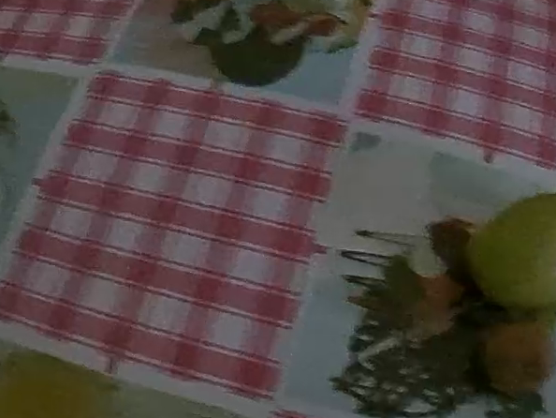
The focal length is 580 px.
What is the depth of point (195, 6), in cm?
25.7
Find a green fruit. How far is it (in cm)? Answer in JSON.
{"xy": [534, 248], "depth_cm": 19.4}
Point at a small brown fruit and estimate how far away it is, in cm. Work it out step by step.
Pixel: (517, 356)
Edge pixels: (483, 366), (552, 351)
Apparent size = sqrt((552 - 483)^2 + (366 - 351)^2) = 71 px
True size: about 2.5 cm
Distance = focal length * true size / apparent size = 580 * 2.5 / 71 = 20.4 cm
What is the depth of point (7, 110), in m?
0.228
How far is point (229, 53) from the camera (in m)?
0.248
